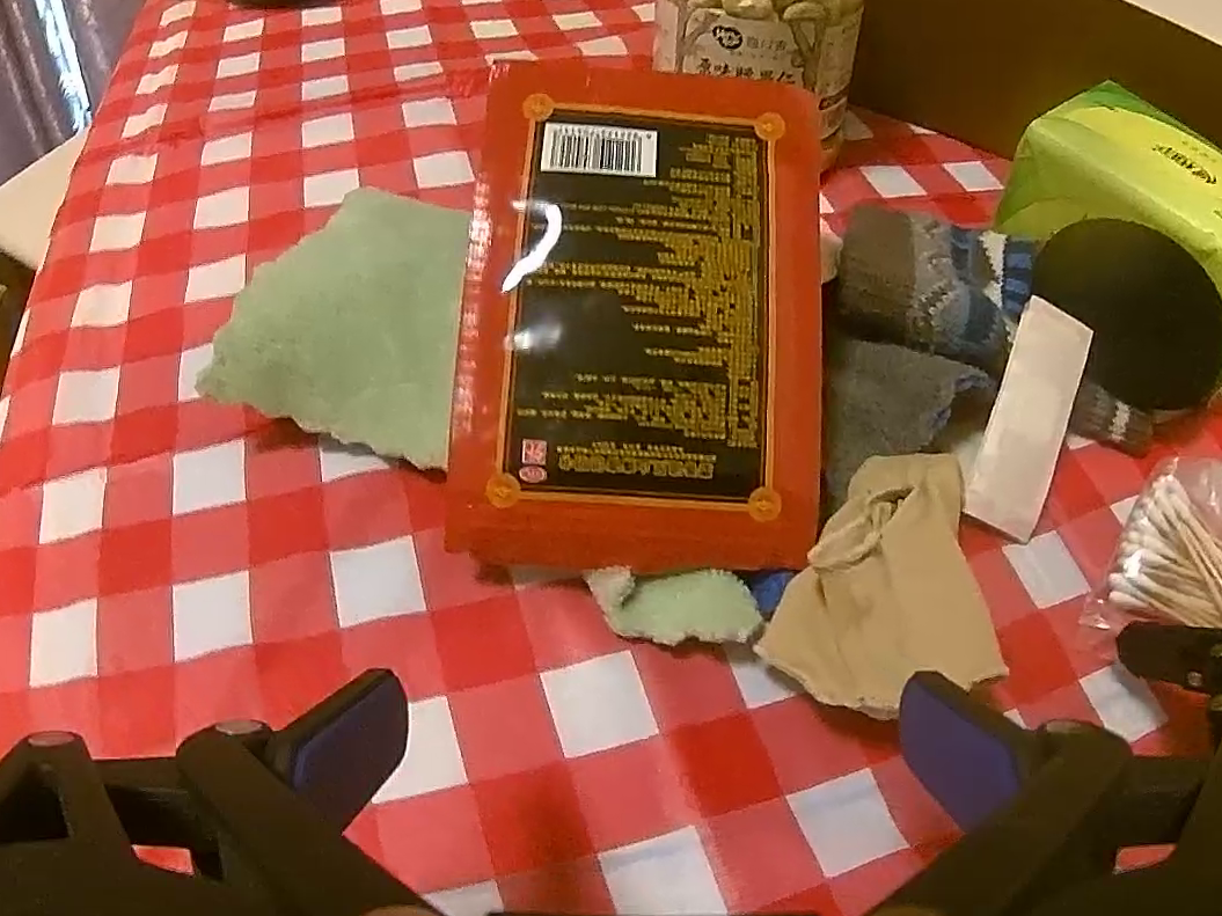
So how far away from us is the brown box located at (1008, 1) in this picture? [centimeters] The camera is 37.1 centimeters from the brown box located at (1008, 1).
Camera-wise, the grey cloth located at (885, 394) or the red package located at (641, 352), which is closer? That would be the red package.
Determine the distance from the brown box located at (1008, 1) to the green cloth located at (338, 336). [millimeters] My estimate is 362 millimeters.
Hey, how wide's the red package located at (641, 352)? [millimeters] That'd be about 108 millimeters.
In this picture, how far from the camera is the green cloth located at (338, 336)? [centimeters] Roughly 26.9 centimeters from the viewpoint.
